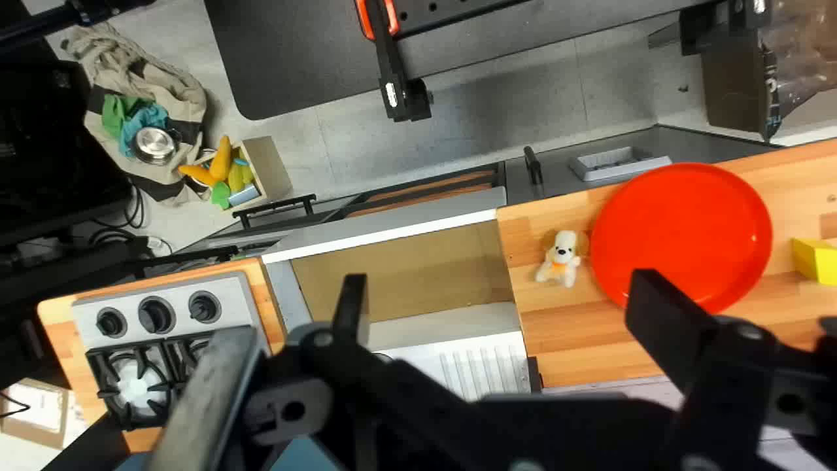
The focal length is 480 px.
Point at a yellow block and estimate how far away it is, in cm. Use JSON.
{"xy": [814, 261], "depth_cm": 50.8}
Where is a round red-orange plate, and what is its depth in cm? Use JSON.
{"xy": [683, 229], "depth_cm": 54.7}
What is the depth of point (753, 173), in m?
0.520
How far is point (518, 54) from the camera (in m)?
1.059
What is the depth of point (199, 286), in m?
0.708
